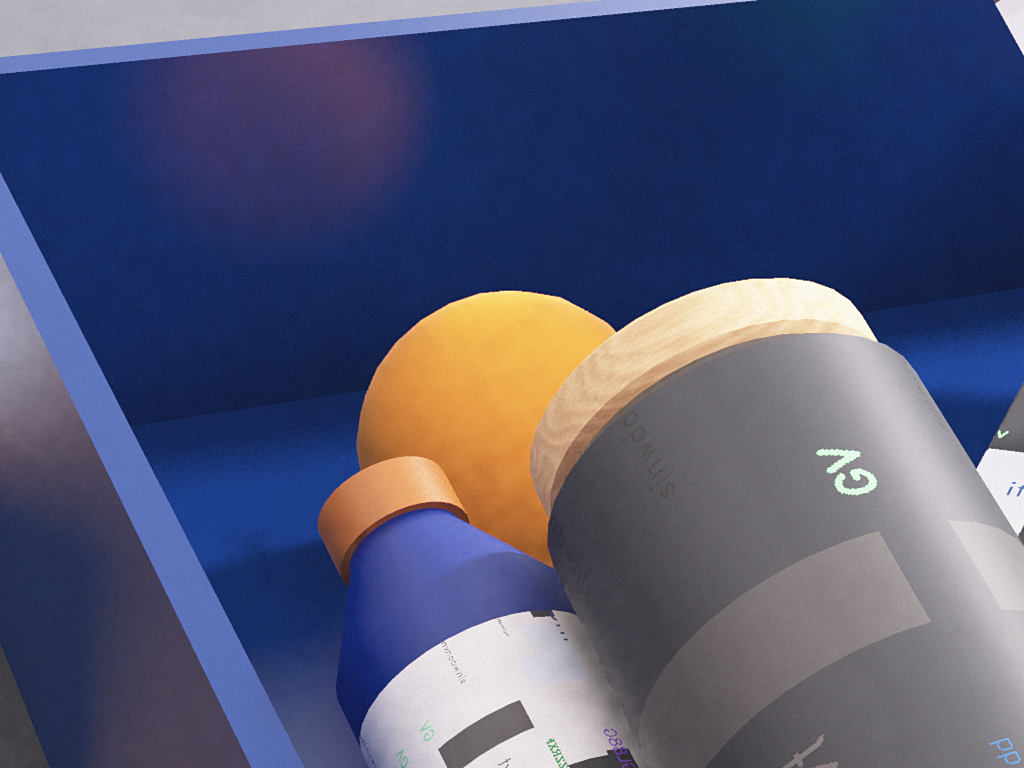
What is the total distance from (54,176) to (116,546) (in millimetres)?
182

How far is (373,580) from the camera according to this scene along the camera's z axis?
51.2 cm

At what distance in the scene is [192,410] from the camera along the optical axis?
723 millimetres

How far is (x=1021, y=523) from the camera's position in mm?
596

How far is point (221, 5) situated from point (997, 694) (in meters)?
2.204

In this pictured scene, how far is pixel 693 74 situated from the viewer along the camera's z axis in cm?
72.9

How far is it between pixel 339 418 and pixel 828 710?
332 millimetres

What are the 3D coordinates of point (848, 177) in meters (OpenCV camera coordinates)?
(0.104, -0.064, 0.776)

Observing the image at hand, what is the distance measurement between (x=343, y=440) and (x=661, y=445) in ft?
0.905

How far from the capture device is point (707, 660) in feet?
1.435

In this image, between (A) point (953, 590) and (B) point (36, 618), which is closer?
(A) point (953, 590)

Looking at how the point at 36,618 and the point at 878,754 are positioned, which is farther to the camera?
the point at 36,618

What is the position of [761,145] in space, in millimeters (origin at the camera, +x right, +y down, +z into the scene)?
(75, -72, 755)

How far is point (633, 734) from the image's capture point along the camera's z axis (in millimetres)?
469

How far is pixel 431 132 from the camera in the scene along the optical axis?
703mm

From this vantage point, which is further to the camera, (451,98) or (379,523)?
(451,98)

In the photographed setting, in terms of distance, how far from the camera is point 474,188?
72.0 centimetres
